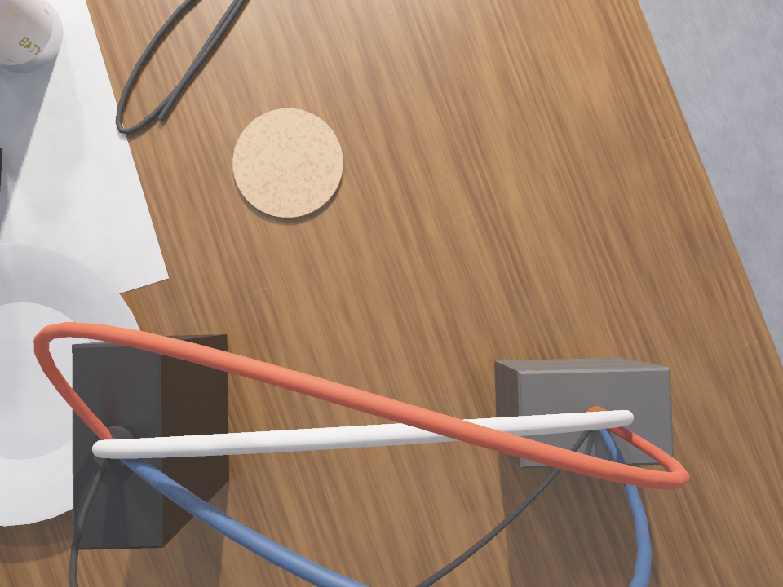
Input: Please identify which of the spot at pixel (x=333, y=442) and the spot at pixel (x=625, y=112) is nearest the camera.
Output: The spot at pixel (x=333, y=442).
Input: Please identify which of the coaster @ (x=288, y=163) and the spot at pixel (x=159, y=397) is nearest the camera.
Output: The spot at pixel (x=159, y=397).
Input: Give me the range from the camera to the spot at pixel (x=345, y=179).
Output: 48 centimeters.
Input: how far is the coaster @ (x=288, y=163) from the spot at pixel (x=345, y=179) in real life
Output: 5 centimeters.
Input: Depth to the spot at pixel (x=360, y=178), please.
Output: 48 centimeters.
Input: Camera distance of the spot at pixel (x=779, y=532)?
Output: 47 centimeters.
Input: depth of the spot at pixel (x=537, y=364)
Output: 44 centimeters.
